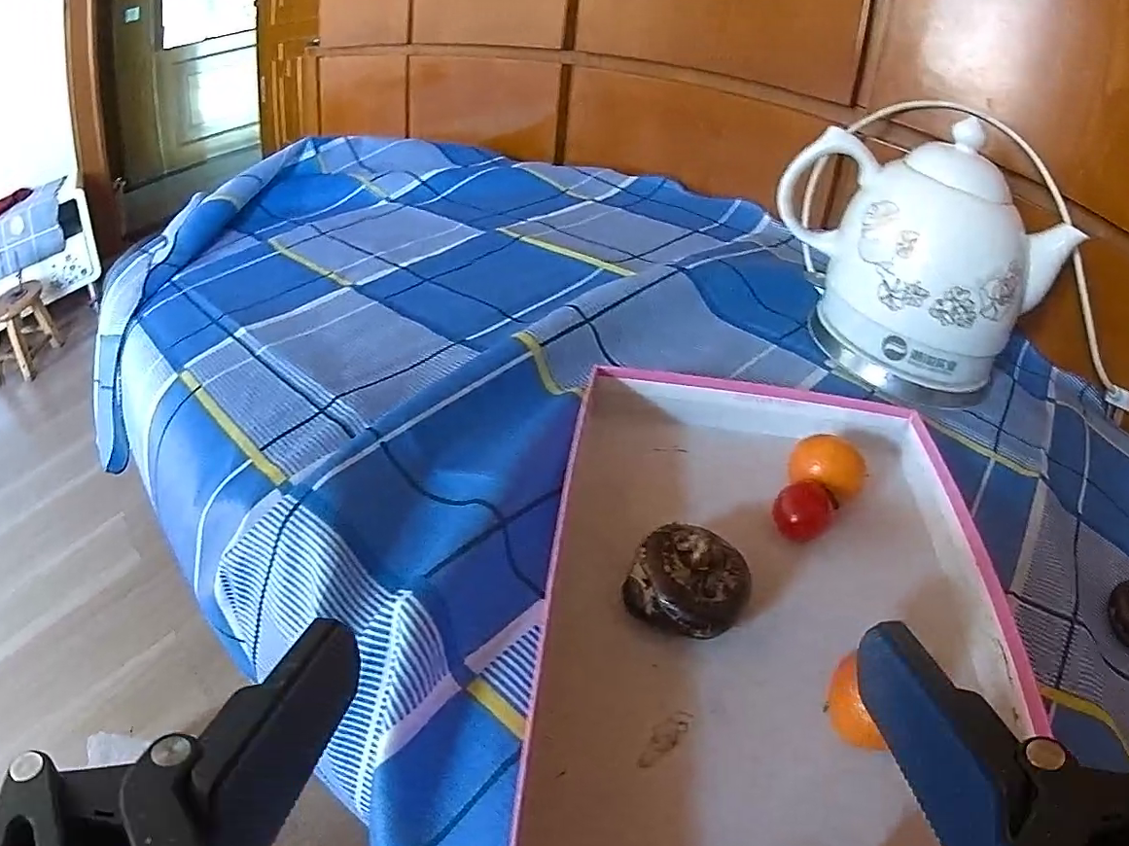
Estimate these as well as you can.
In this image, would the white floral kettle be right or left of the dark brown fruit at (689, 583)?
right

Would the dark brown fruit at (689, 583) be too wide for fingers opened to 0.03 m? (yes/no)
yes

The orange at (852, 723) is staying where it is; to get the white floral kettle there, must it go farther from the camera or closer to it?
closer

